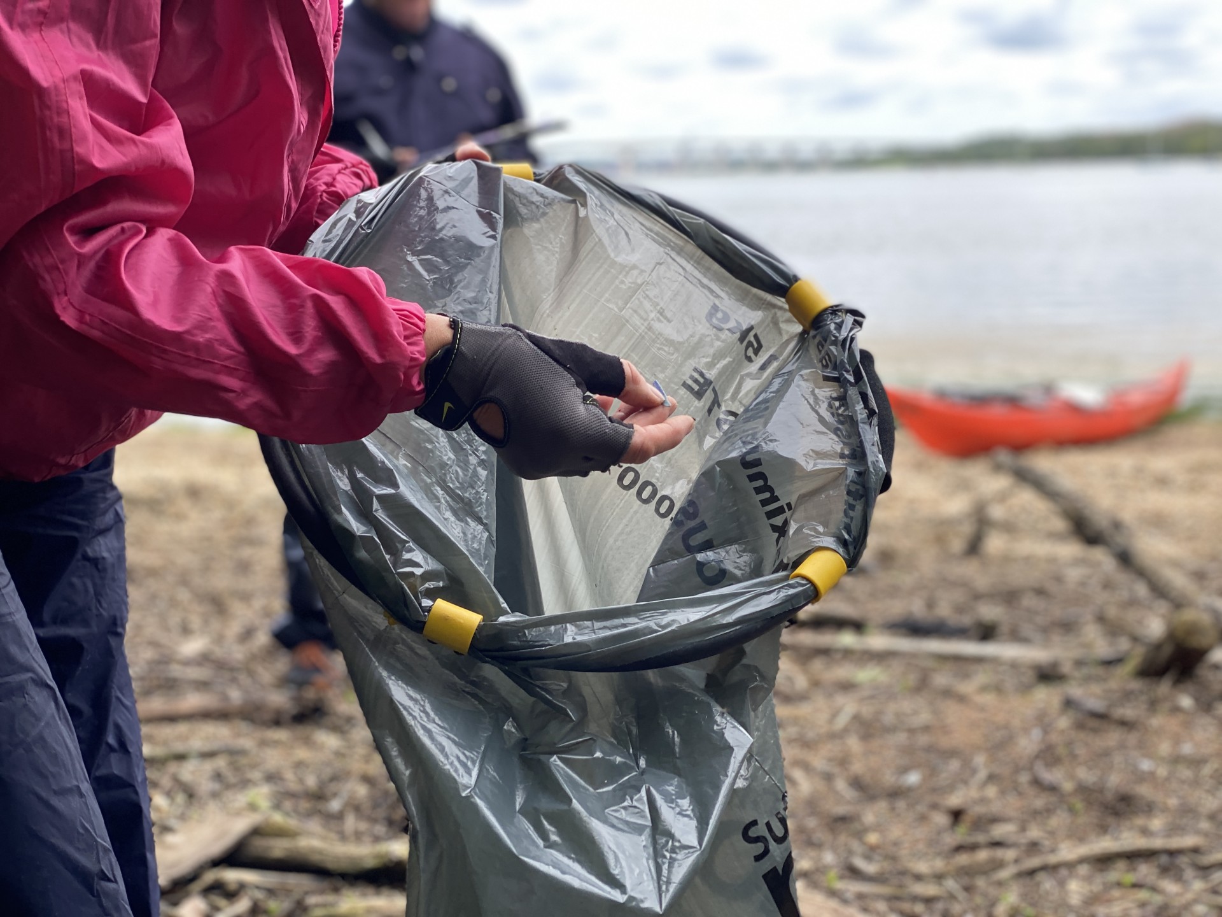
The navy blue waterproof pants @ [301, 598] is at a depth of 3.8 metres.
The straight-line distance between the navy blue waterproof pants @ [301, 598] and the dry twig on sand @ [942, 649] is 1.4 metres.
The dry twig on sand @ [942, 649] appears at a camera distance of 4.0 metres.
